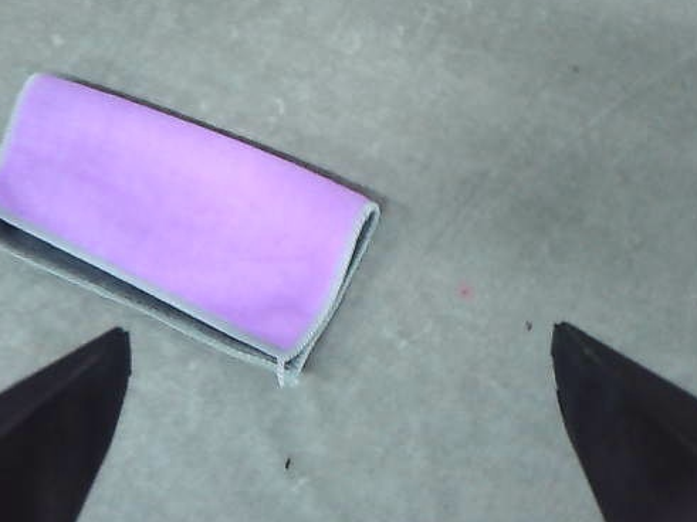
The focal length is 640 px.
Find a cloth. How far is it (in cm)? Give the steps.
Pixel: (182, 212)
Endpoints: (127, 306), (213, 130)
Apparent span = √((213 - 127)² + (306 - 130)²) = 196 px
Real span ≈ 11.7 cm
Distance from the camera = focal length · real span / apparent span = 640 · 11.7 / 196 = 38.2 cm
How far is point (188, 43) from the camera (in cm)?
42.9
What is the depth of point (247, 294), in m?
0.371
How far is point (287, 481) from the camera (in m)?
0.347
